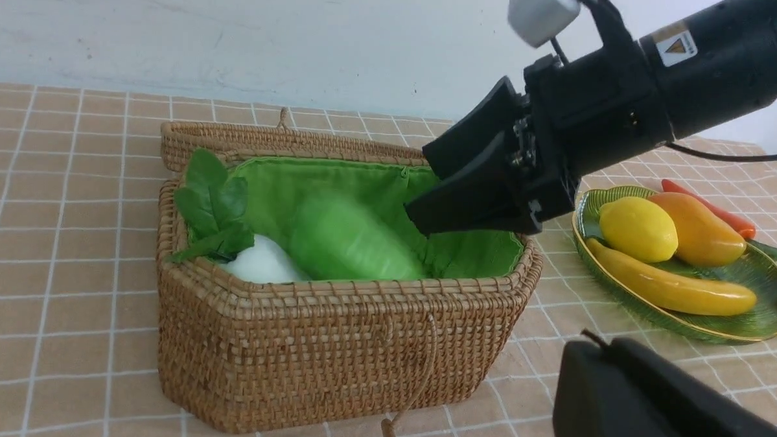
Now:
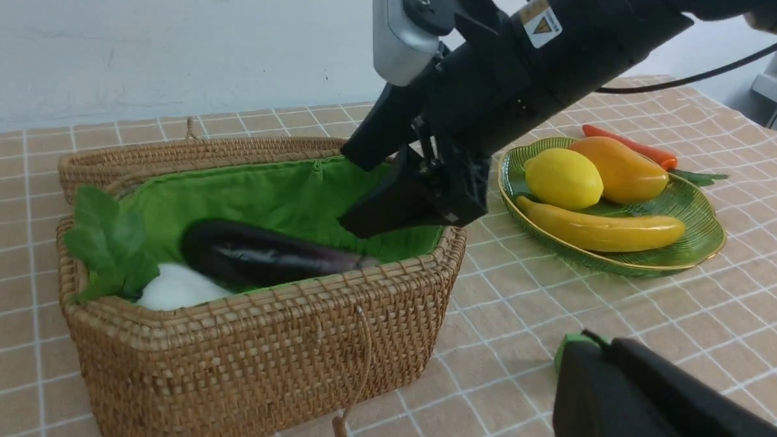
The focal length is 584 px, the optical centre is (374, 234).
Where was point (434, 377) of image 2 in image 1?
[483, 400]
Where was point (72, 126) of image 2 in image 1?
[172, 97]
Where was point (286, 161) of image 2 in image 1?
[376, 162]
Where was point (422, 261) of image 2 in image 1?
[498, 282]
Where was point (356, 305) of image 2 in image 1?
[428, 313]
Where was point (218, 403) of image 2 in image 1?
[281, 381]
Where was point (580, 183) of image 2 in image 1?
[655, 236]
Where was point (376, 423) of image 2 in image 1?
[421, 433]
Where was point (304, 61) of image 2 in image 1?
[398, 72]
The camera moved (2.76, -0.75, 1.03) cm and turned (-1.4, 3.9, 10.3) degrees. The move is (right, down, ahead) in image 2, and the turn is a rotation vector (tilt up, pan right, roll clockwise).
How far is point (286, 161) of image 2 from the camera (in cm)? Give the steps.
In image 1: (376, 162)
Lens distortion: small
Without the rotation = (376, 162) rotated by (1.4, -3.9, -10.3) degrees = (322, 152)
Parallax in x = 322 - 286 = 36 px
Pixels from centre = 322 - 374 = -52 px
Depth = (focal length · move right - pixels from centre · move ahead) / parallax = (584 · 2.76 - (-52) · 1.03) / 36 = (1611.84 - (-53.56)) / 36 = 1665.4 / 36 = 46.3 cm
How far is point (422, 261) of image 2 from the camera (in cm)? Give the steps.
In image 1: (498, 282)
Lens distortion: small
Without the rotation = (498, 282) rotated by (1.4, -3.9, -10.3) degrees = (462, 248)
Parallax in x = 462 - 422 = 40 px
Pixels from centre = 462 - 374 = 88 px
Depth = (focal length · move right - pixels from centre · move ahead) / parallax = (584 · 2.76 - 88 · 1.03) / 40 = (1611.84 - 90.64) / 40 = 1521.2 / 40 = 38.0 cm
